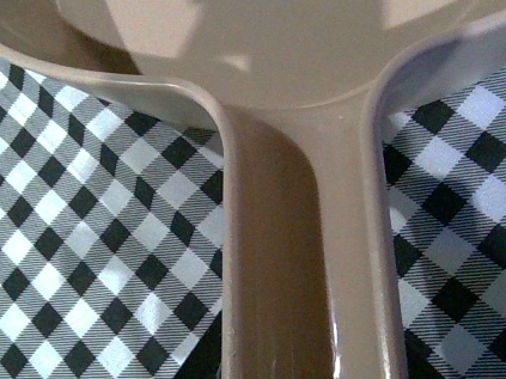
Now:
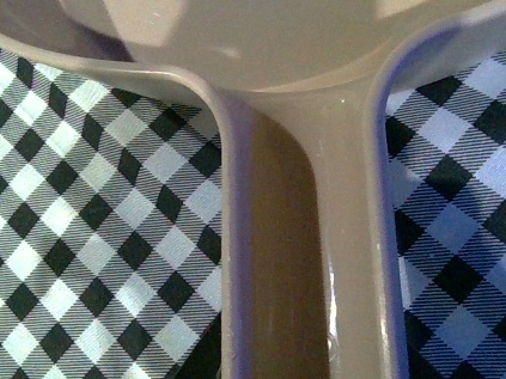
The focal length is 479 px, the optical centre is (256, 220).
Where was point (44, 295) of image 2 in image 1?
[68, 314]
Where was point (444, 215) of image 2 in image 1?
[440, 239]
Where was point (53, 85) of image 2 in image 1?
[71, 115]
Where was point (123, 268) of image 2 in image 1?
[141, 288]
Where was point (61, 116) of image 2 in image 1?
[80, 144]
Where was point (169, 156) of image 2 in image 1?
[181, 183]
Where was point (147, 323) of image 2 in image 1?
[164, 340]
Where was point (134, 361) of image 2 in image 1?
[152, 376]
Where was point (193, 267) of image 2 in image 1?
[206, 287]
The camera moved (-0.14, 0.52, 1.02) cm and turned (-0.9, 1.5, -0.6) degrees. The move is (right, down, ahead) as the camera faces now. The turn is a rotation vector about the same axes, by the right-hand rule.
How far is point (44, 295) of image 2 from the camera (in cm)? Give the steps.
Match in image 1: (68, 314)
Lens distortion: small
With the camera's turn undone = (68, 314) rotated by (0.9, -1.5, 0.6) degrees = (53, 305)
Parallax in y = 305 - 295 = 10 px
Pixels from centre = 305 - 220 = 85 px
Depth = (focal length × move down - pixels from centre × move ahead) / parallax = (479 × 0.52 - 85 × 1.02) / 10 = (249.08 - 86.7) / 10 = 162.38 / 10 = 16.2 cm
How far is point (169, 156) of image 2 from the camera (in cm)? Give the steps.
Match in image 1: (181, 183)
Lens distortion: small
With the camera's turn undone = (181, 183) rotated by (0.9, -1.5, 0.6) degrees = (168, 174)
Parallax in y = 174 - 156 = 18 px
Pixels from centre = 174 - 220 = -46 px
Depth = (focal length × move down - pixels from centre × move ahead) / parallax = (479 × 0.52 - (-46) × 1.02) / 18 = (249.08 - (-46.92)) / 18 = 296 / 18 = 16.4 cm
